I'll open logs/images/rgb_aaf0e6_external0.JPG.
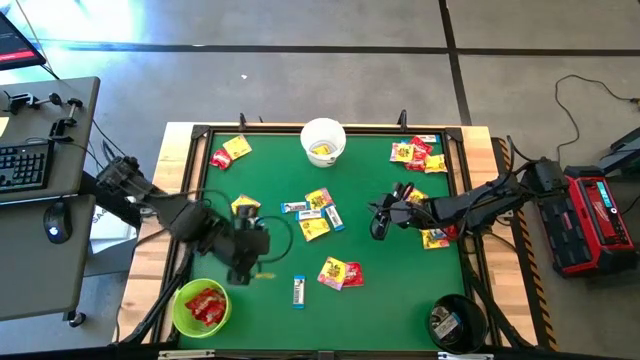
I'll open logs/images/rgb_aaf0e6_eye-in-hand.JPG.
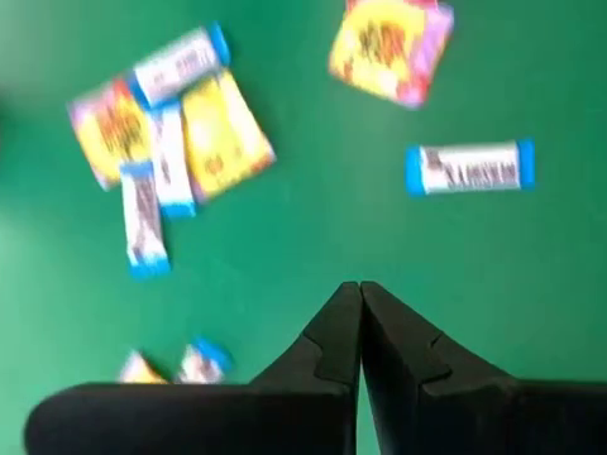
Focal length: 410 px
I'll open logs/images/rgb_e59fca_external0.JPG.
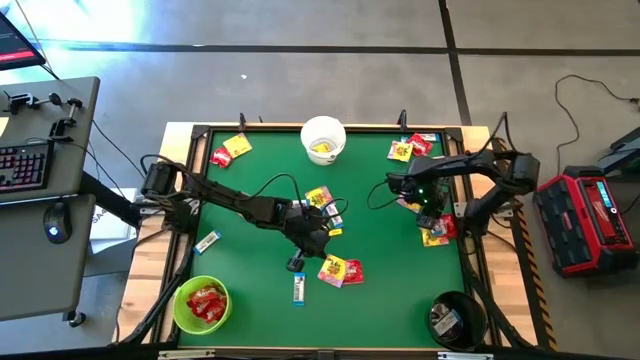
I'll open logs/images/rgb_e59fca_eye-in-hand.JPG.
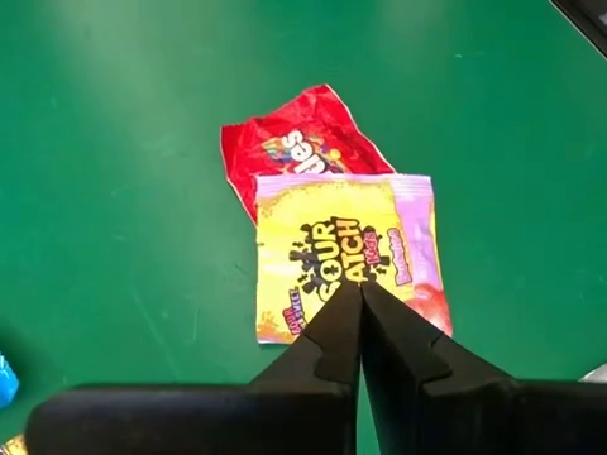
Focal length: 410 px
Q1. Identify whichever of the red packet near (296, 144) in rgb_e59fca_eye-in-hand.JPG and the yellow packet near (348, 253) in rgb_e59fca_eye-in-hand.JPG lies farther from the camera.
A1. The red packet.

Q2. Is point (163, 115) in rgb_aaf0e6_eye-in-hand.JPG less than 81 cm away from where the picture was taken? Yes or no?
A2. Yes.

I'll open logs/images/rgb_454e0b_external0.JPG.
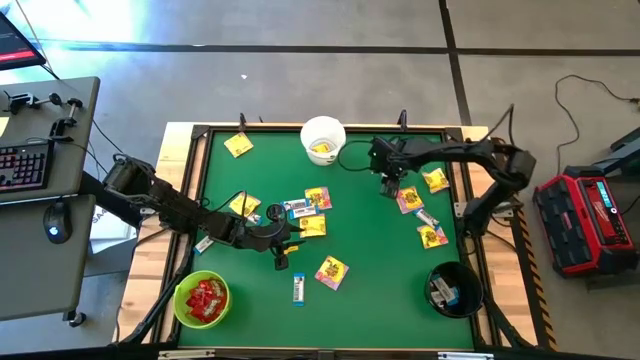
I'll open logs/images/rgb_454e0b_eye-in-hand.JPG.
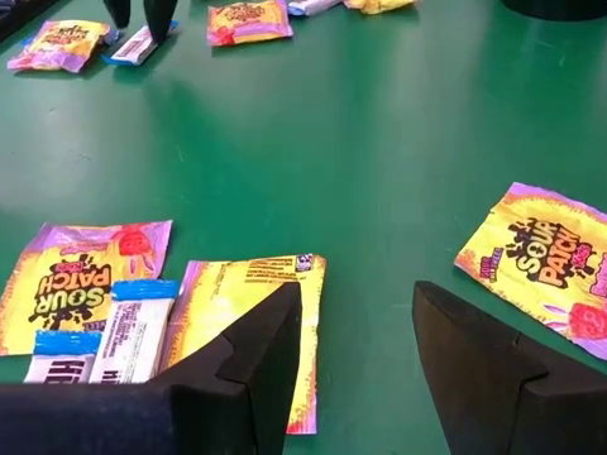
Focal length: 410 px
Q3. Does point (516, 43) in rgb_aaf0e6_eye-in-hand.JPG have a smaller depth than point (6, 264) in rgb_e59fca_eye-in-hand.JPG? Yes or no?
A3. No.

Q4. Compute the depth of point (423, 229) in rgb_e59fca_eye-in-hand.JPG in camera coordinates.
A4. 17.8 cm.

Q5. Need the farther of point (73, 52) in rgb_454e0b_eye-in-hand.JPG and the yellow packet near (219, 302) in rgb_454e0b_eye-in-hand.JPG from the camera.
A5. Point (73, 52) in rgb_454e0b_eye-in-hand.JPG.

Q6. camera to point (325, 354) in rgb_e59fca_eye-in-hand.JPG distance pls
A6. 6.6 cm.

